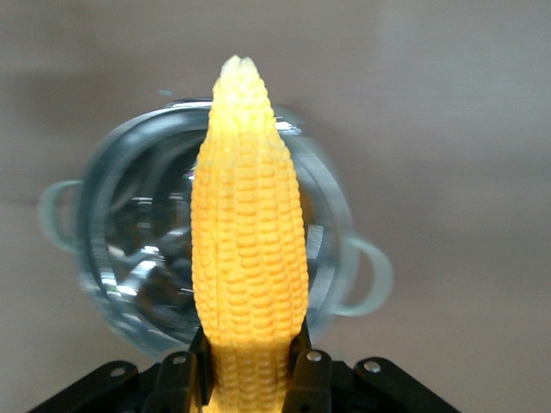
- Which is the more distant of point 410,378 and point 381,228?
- point 381,228
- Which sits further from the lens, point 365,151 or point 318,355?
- point 365,151
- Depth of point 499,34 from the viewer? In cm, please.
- ~32.5 centimeters
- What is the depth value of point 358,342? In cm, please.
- ~42.3 centimeters
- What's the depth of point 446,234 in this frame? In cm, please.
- ~37.8 centimeters
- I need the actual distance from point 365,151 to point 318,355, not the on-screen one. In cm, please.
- ~28.7 centimeters
